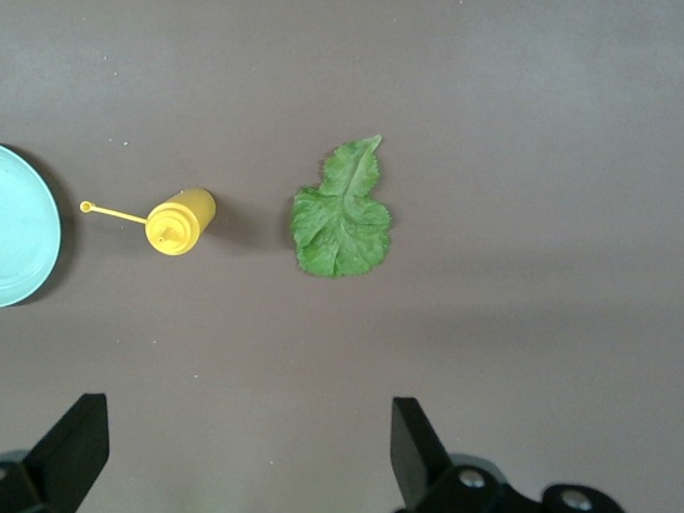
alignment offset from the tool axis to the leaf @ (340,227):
right 3.0 inches, up 0.8 inches
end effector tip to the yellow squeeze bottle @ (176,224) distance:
10.7 inches
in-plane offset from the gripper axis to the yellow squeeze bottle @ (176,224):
left 3.2 inches, up 1.5 inches
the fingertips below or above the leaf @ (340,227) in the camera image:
below
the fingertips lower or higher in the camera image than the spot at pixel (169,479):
higher
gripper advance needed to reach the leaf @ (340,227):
15.6 inches
